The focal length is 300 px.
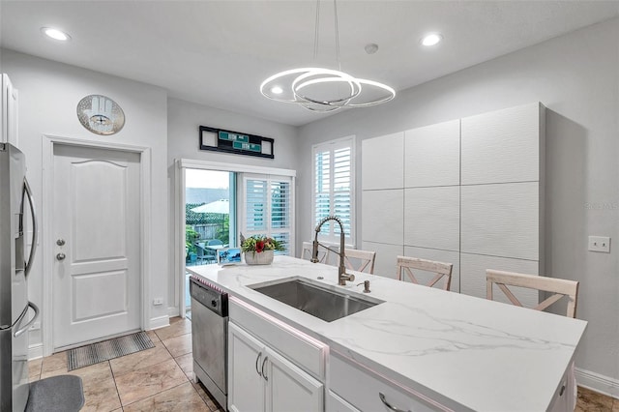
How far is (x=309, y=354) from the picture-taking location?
1.27m

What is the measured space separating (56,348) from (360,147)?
4022 millimetres

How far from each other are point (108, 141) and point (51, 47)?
0.89 meters

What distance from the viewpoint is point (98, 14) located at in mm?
2178

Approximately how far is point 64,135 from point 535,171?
4.16 meters

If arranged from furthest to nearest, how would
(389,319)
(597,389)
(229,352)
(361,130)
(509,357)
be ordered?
1. (361,130)
2. (597,389)
3. (229,352)
4. (389,319)
5. (509,357)

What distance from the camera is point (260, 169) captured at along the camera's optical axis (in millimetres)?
4527

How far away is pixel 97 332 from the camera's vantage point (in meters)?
3.17

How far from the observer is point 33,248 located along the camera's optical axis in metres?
1.77

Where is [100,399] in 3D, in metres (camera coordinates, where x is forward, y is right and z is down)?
(2.22, -1.54, 1.43)

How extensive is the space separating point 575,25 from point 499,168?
1.18 meters

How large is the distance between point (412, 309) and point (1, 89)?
111 inches

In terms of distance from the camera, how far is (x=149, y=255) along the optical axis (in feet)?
11.2

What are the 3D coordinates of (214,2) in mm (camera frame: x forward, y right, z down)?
(2053, -650, -1388)

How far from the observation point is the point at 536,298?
7.49 ft

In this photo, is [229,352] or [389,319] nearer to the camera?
[389,319]

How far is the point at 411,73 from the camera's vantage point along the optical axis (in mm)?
3113

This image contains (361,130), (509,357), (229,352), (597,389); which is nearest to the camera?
(509,357)

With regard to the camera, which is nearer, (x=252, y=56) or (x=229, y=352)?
(x=229, y=352)

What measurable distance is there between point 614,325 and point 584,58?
2029mm

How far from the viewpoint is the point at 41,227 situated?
281cm

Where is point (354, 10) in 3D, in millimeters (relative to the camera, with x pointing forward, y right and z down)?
(2109, 315, -1372)

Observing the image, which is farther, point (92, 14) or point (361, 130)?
point (361, 130)
